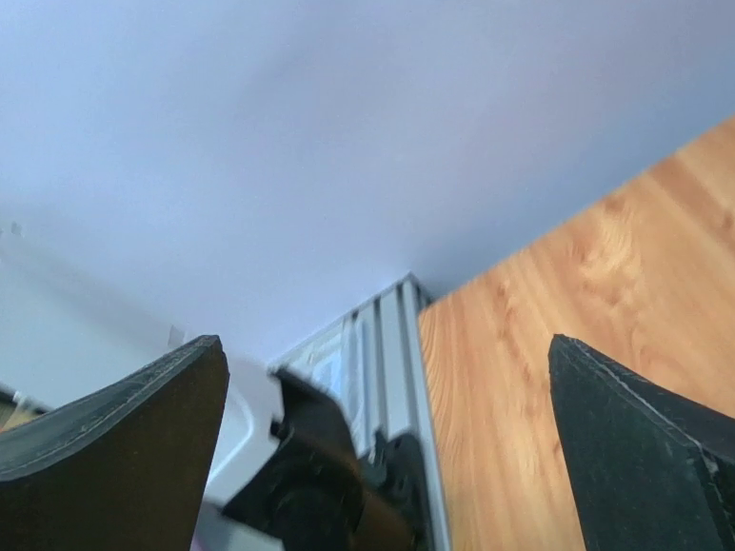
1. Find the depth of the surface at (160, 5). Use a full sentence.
By my estimate, the surface at (160, 5) is 0.50 m from the camera.
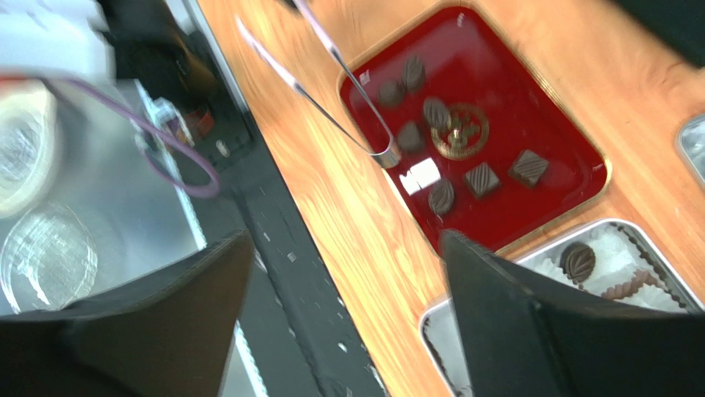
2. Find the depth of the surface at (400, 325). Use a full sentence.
By my estimate, the surface at (400, 325) is 0.34 m from the camera.
